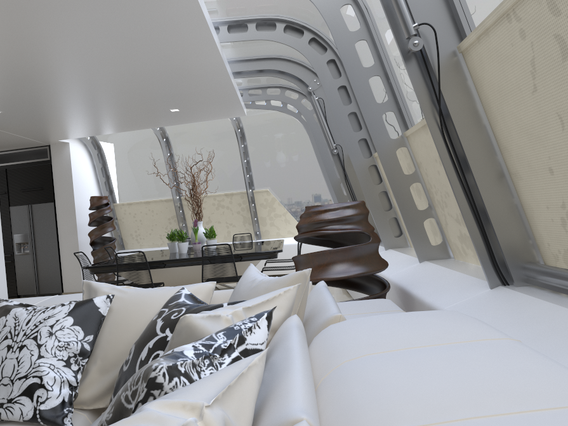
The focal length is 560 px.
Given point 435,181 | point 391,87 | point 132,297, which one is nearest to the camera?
point 132,297

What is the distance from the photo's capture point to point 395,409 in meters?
0.94

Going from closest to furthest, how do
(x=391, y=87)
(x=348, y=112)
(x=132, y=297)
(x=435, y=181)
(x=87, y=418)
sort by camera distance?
(x=87, y=418) < (x=132, y=297) < (x=435, y=181) < (x=391, y=87) < (x=348, y=112)

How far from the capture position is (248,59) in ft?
24.2

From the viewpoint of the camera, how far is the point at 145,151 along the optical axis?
11.4m

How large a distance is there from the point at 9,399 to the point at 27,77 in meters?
4.94

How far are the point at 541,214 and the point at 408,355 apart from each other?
5.26ft

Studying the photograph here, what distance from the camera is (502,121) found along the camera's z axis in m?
2.55

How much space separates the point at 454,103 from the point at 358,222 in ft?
3.56

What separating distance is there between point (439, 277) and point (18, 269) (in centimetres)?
977

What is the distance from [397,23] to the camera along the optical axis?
2.83 metres

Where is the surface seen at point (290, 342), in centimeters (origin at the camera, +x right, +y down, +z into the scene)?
(2, 33, 142)

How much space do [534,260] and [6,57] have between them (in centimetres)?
501

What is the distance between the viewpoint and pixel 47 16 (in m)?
4.51

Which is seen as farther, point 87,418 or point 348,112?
point 348,112

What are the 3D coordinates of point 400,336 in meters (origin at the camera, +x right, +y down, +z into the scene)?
(0.29, 0.31, 1.41)

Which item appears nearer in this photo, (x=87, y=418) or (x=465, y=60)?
(x=87, y=418)

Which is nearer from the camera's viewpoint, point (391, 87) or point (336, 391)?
point (336, 391)

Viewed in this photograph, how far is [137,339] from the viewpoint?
2.13 meters

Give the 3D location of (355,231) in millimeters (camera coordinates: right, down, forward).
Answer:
(443, 115, 3501)

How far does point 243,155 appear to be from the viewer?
10.8 meters

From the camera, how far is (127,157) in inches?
455

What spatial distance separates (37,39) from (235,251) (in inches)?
140
